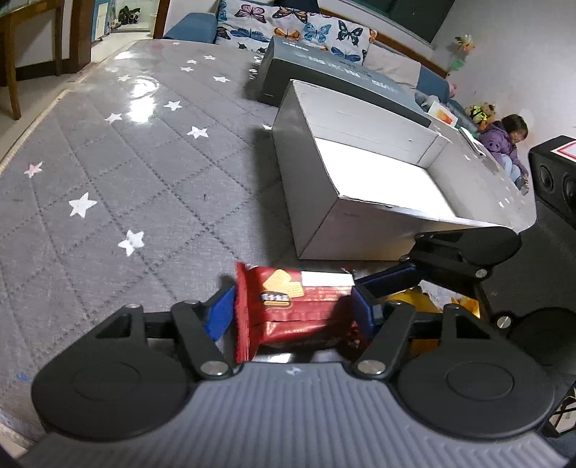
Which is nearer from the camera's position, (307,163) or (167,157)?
(307,163)

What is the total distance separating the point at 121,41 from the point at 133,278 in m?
3.278

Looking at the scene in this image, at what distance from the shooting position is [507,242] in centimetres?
12.4

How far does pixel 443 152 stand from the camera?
1.186ft

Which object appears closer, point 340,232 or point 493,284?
point 493,284

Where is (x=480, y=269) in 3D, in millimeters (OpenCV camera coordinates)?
(105, 25, 123)

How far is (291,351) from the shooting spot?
0.152 metres

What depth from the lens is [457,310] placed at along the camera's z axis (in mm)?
85

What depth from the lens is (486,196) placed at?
0.940 feet

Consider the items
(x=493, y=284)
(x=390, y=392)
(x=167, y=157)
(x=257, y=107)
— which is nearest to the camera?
(x=390, y=392)

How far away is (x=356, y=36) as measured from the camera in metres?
1.580

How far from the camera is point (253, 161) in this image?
0.254m

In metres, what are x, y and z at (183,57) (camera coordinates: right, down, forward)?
(-0.200, -0.305, 0.387)

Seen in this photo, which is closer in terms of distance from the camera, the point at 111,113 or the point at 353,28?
the point at 111,113

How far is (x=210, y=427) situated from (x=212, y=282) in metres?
0.132

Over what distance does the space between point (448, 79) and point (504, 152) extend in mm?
1491

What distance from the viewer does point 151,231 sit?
0.170 meters

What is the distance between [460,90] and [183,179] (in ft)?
9.827

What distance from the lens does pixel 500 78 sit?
165.6 centimetres

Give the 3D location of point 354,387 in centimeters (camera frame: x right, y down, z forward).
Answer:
(1.4, 3.6, 5.1)

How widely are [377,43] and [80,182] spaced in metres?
2.376

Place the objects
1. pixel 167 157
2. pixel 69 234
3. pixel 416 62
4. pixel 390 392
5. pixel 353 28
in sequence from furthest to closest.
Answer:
pixel 416 62 → pixel 353 28 → pixel 167 157 → pixel 69 234 → pixel 390 392

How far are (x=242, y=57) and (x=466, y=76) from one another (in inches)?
107.69
